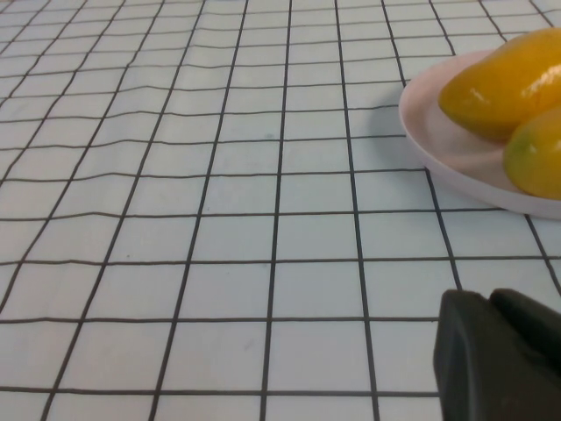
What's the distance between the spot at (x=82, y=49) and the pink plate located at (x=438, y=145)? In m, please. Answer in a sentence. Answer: Taking depth into account, the spot at (x=82, y=49) and the pink plate located at (x=438, y=145) are 0.365 m apart.
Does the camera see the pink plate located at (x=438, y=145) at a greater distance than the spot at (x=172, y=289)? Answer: yes
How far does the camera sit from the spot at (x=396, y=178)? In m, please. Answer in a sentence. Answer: The z-distance from the camera to the spot at (x=396, y=178) is 0.341 m.
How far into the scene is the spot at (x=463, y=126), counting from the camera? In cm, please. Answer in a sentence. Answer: The camera is separated from the spot at (x=463, y=126) by 34.6 cm.
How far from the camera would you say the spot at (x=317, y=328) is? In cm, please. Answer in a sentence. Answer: Along the camera's viewing axis, the spot at (x=317, y=328) is 26.0 cm out.
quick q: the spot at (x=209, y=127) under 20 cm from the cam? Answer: no
